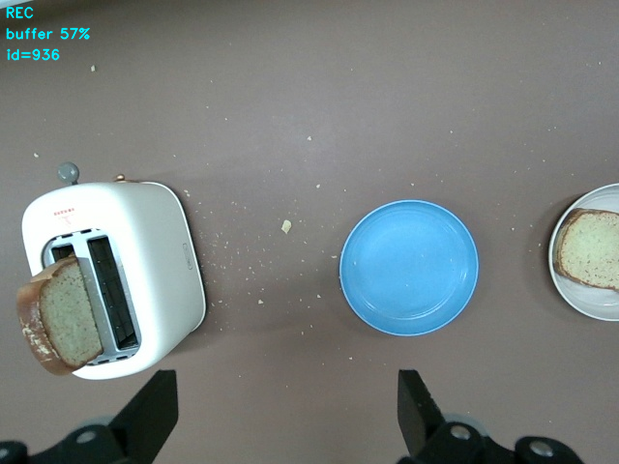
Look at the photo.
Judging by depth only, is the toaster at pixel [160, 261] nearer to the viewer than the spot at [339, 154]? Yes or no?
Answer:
Yes
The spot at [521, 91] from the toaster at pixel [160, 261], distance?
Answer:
53.7 cm
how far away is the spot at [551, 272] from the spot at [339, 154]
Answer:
34.7 cm
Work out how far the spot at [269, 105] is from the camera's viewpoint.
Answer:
53.9 cm
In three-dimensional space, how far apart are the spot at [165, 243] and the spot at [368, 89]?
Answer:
34.7 cm
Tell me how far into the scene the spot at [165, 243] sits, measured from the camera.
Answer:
46.6 cm
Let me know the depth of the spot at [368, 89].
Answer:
53.2 cm
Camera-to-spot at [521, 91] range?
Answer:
52.7 cm
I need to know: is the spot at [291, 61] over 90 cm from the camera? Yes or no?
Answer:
No
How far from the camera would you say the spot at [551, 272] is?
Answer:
53.1 cm
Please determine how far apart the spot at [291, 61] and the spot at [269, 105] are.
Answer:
7.0 cm
